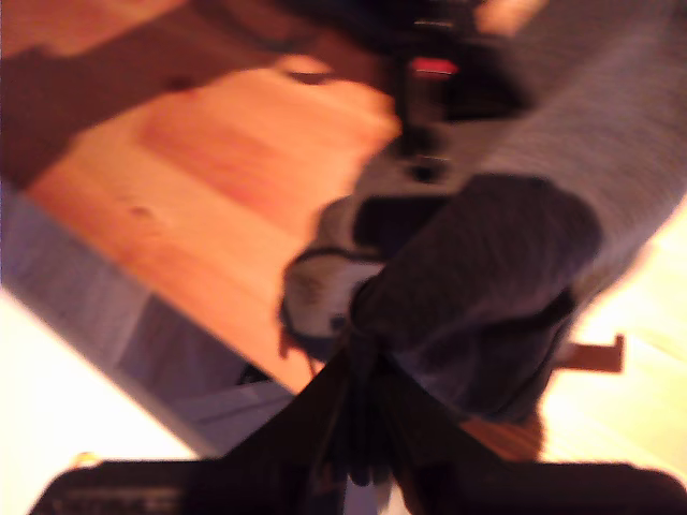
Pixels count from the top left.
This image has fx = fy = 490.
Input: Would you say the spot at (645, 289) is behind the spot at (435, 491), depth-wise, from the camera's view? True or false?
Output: True
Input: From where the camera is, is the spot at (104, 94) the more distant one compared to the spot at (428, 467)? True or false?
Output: True
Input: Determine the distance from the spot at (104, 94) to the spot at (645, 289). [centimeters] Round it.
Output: 40
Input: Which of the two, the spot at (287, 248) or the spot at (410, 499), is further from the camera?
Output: spot at (287, 248)
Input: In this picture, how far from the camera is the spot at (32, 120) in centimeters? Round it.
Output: 42
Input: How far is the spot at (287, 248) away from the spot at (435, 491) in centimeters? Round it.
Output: 27
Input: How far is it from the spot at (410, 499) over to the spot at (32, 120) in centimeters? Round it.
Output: 47
